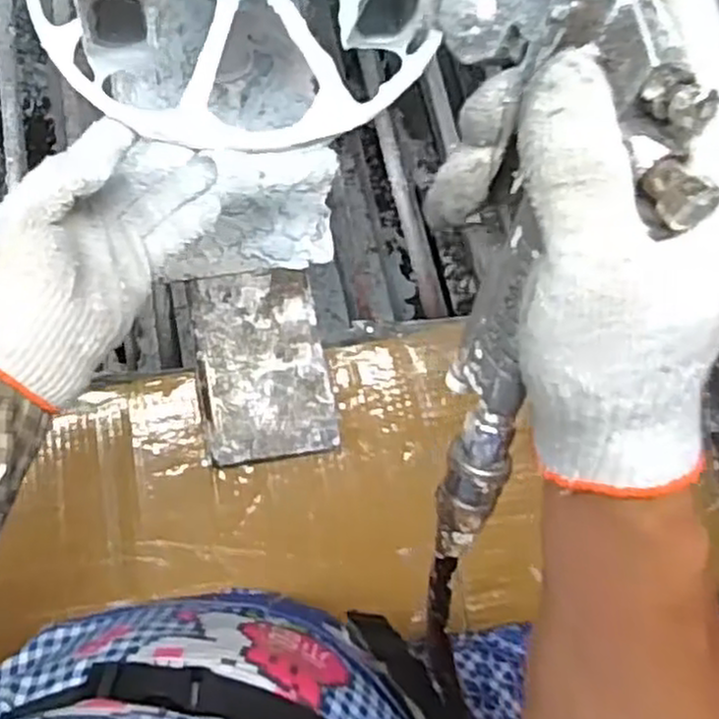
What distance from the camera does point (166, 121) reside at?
0.413 m

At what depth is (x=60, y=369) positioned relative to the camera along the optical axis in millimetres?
352

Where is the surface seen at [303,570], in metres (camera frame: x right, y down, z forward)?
(-0.055, 0.164, 0.640)

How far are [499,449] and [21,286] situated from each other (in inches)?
8.86

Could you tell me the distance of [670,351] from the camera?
231 millimetres

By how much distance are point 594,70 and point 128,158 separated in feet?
0.934

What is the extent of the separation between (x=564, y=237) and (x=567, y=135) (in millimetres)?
29

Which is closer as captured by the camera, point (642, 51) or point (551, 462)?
point (642, 51)

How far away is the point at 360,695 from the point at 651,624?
168 mm

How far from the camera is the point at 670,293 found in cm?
23.1

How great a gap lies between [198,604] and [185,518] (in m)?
0.193

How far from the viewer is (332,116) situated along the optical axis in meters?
0.435

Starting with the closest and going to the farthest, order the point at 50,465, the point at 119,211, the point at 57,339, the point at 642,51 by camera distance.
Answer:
the point at 642,51 < the point at 57,339 < the point at 119,211 < the point at 50,465

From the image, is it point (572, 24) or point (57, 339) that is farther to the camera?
point (57, 339)

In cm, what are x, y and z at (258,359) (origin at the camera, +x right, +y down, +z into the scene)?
(-9.1, -0.4, 62.5)

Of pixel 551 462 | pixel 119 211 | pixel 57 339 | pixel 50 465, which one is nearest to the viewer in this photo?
pixel 551 462

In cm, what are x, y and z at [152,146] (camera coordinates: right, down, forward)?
(-12.6, -13.0, 41.2)

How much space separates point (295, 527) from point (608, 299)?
46.6 cm

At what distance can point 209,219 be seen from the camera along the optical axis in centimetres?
42.2

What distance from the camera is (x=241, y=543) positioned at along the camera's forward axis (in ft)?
2.070

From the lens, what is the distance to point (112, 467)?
0.613 m

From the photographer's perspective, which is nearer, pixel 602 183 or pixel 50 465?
pixel 602 183

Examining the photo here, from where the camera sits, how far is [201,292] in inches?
24.39
